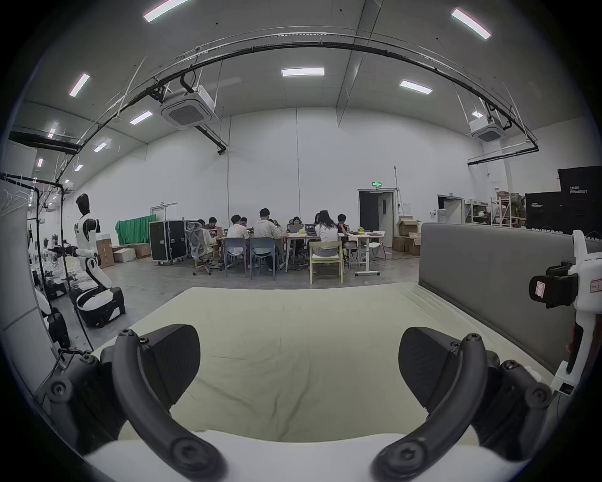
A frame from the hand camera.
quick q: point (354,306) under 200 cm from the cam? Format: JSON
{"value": true}
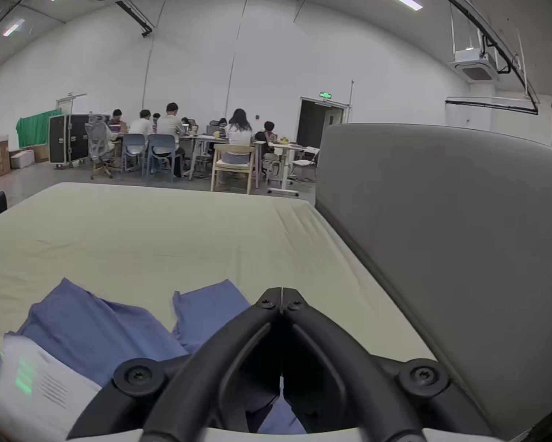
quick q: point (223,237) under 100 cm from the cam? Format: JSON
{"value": true}
